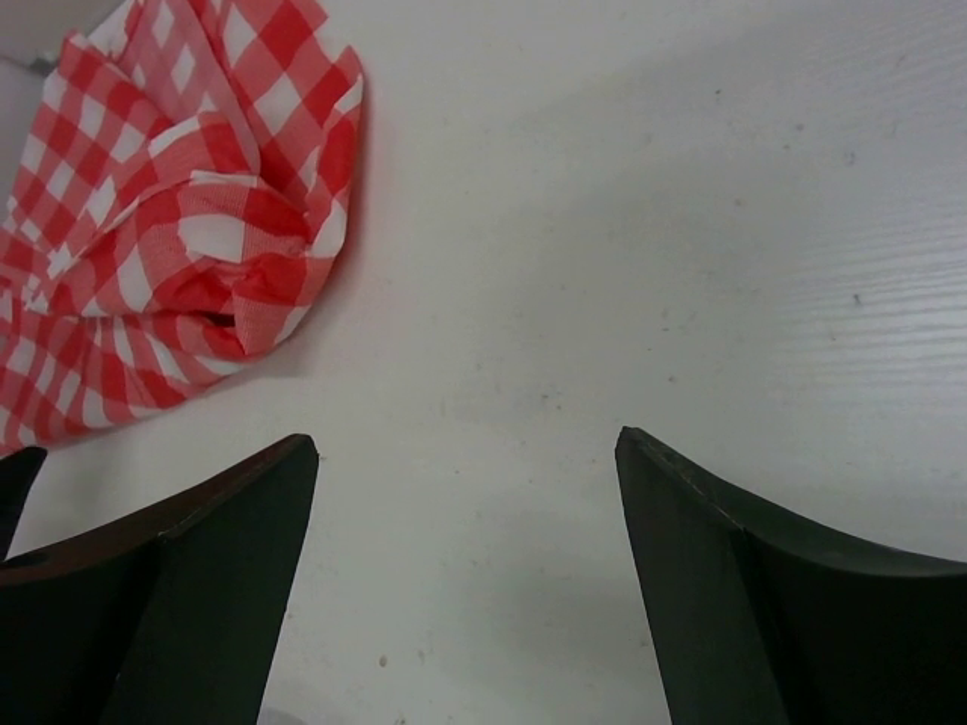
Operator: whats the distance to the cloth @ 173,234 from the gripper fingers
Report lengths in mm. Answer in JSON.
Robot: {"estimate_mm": 206}
